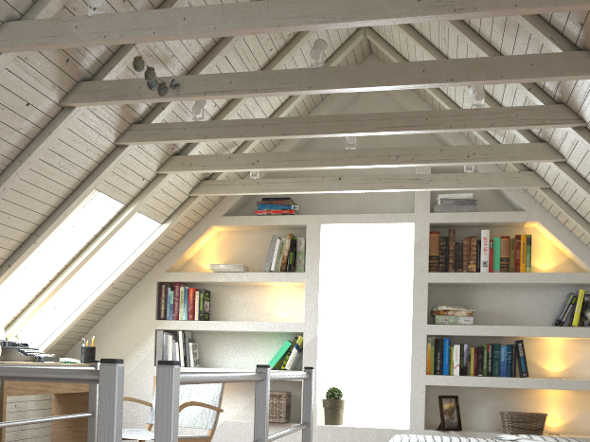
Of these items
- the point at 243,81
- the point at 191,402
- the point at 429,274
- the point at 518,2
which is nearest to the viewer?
the point at 518,2

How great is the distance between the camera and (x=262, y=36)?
14.4ft

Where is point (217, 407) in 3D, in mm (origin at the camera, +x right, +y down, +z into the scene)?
(-416, 1003, 4403)

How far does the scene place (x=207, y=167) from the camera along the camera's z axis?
4.58 meters

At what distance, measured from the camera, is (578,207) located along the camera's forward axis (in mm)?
4761

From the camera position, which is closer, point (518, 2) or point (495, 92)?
point (518, 2)

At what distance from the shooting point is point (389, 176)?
197 inches

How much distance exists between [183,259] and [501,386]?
89.7 inches

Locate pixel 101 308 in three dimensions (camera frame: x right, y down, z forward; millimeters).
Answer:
(-1316, 586, 5583)

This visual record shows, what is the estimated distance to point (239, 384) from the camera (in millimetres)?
5688

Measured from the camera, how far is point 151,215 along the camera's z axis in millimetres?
5028

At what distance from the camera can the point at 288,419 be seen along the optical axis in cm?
546

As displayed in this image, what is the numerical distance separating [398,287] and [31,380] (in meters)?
4.53

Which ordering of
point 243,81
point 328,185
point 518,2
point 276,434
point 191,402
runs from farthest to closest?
point 328,185 → point 191,402 → point 243,81 → point 518,2 → point 276,434

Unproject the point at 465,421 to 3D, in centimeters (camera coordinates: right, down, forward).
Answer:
(111, 130, 539)

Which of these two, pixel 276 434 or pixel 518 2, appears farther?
pixel 518 2

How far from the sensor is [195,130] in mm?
3986

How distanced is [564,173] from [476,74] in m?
1.35

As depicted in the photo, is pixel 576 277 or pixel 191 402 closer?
pixel 191 402

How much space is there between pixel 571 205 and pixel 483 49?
1.37 meters

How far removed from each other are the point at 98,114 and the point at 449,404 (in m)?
2.87

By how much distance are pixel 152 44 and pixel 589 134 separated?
1.89 meters

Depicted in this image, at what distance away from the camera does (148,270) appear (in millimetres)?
5694
